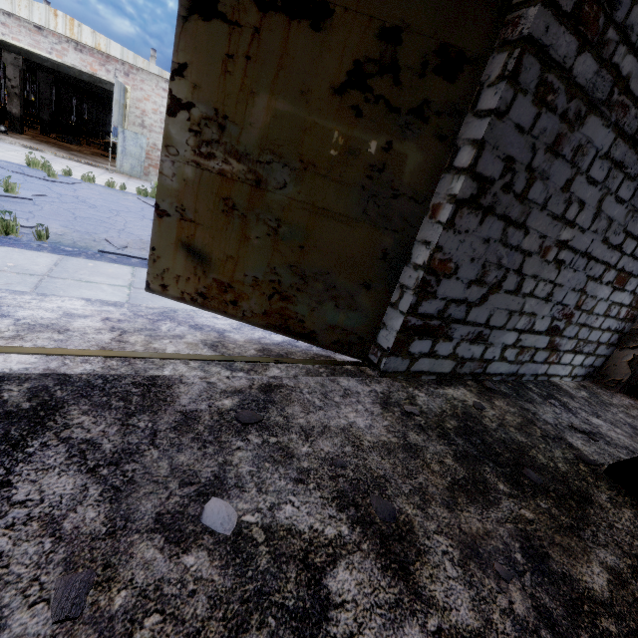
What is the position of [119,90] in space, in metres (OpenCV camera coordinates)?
(-8.86, -10.14, 14.13)

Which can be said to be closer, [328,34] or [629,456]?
[328,34]

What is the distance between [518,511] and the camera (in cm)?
246

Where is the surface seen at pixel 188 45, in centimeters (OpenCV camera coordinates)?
(-121, -255, 297)

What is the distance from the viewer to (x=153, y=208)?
1084 cm

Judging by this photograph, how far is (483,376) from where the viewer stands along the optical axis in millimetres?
4590

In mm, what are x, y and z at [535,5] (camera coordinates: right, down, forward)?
(1697, -2453, 2496)

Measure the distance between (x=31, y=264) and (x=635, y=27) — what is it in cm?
738

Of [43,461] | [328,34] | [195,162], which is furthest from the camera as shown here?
[195,162]

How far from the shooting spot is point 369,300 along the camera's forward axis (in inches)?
143

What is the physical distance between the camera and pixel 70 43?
557 inches

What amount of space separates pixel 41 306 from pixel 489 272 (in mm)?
4929

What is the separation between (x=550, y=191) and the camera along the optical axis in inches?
136

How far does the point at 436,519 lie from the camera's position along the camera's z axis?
2.07 metres

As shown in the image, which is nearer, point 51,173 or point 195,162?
point 195,162

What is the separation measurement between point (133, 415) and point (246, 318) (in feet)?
6.21

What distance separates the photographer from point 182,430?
2.10m

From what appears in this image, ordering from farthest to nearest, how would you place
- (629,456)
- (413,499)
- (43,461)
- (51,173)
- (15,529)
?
(51,173), (629,456), (413,499), (43,461), (15,529)

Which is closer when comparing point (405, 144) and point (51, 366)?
point (51, 366)

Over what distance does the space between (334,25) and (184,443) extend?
3616mm

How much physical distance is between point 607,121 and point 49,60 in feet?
85.9

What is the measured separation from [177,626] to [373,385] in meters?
2.57

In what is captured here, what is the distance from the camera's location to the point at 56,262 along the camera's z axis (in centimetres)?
479
